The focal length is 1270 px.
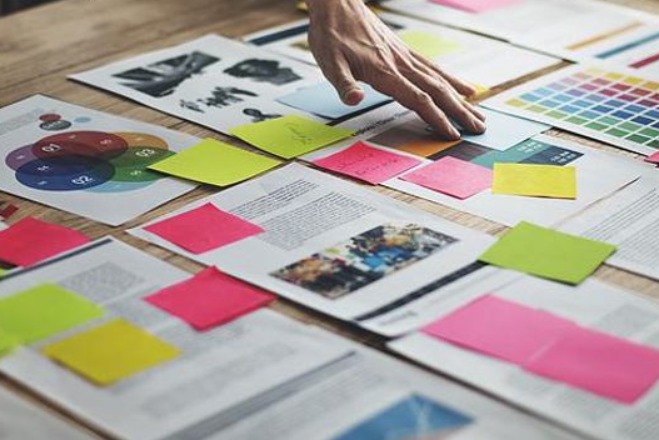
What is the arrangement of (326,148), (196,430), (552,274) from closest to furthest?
(196,430)
(552,274)
(326,148)

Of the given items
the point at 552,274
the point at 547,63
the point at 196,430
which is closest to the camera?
the point at 196,430

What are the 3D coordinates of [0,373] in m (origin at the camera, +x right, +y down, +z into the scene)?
(-0.27, 0.13, 1.05)

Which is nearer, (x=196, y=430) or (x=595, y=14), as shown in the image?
(x=196, y=430)

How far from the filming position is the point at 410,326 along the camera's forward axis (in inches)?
44.3

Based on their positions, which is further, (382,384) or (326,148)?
(326,148)

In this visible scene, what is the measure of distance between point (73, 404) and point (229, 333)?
161 mm

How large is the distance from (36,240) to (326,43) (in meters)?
0.53

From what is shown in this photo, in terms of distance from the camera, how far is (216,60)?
5.73 feet

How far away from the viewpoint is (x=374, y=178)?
1.42m

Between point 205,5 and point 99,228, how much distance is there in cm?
74

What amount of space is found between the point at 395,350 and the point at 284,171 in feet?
1.28

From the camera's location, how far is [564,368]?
107 centimetres

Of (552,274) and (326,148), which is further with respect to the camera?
(326,148)

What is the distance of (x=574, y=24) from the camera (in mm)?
1924

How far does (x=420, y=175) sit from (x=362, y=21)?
29cm

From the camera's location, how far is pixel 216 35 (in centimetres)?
184

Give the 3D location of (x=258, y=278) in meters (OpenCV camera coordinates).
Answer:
(-0.07, 0.05, 1.20)

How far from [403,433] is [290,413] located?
9cm

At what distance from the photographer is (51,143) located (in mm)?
1477

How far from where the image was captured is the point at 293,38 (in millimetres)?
1835

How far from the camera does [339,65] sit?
1599mm

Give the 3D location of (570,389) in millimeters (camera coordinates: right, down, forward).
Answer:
(197, 138, 1050)
